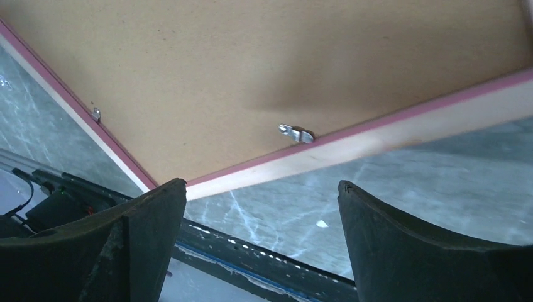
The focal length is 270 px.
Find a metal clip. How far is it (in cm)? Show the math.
Position in the image: (296, 132)
Edge pixels: (278, 127), (314, 139)
Size in the image = √((314 - 278)² + (139 - 127)²) = 38 px
Real size ≈ 2.6 cm
Depth = focal length × real size / size in the image = 270 × 2.6 / 38 = 18.5 cm
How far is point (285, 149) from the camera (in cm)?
19.7
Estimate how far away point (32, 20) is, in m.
0.233
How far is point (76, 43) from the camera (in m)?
0.227
